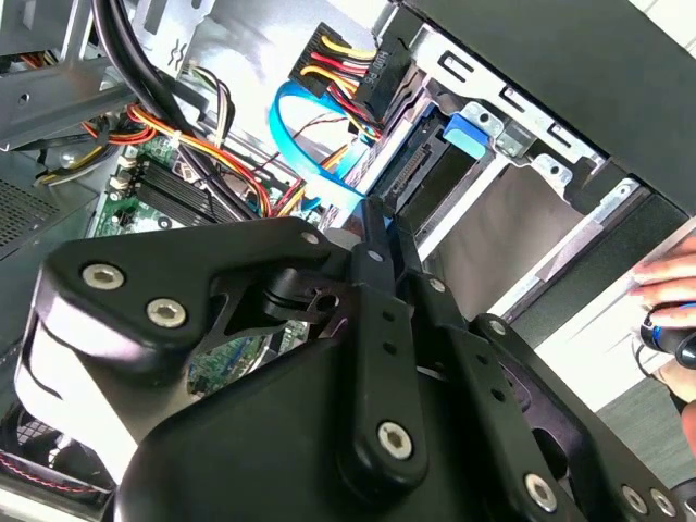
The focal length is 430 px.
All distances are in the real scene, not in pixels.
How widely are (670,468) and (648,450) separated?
0.460 feet

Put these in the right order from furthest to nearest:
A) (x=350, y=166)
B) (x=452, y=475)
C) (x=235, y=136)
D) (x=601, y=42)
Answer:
(x=235, y=136)
(x=350, y=166)
(x=601, y=42)
(x=452, y=475)

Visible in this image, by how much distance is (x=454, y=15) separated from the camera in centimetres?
13.0

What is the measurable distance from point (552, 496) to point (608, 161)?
128 mm

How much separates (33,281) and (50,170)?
9.3cm

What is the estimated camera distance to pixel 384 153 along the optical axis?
18.2 centimetres

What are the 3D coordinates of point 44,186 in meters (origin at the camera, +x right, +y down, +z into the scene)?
(-0.236, -0.056, 0.332)

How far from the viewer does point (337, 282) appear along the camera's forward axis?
11.3 cm

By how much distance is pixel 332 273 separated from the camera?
114mm

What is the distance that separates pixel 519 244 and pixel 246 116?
21.5 cm

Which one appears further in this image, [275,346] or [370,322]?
[275,346]

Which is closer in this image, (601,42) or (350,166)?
(601,42)

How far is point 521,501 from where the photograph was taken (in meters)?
0.062

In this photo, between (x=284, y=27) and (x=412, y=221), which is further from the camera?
(x=284, y=27)

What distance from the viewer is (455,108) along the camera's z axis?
16.1 centimetres

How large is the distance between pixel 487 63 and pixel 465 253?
176mm

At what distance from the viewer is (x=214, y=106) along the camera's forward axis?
315 mm

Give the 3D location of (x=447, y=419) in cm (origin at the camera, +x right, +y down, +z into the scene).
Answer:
(2.0, 3.1, 8.3)

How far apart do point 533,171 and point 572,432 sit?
206mm

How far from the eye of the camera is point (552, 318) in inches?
7.21

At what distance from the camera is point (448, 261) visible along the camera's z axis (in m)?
0.321

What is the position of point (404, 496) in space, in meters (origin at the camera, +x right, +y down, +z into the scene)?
(0.008, 0.034, 0.061)

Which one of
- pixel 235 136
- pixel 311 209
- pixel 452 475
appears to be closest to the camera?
pixel 452 475
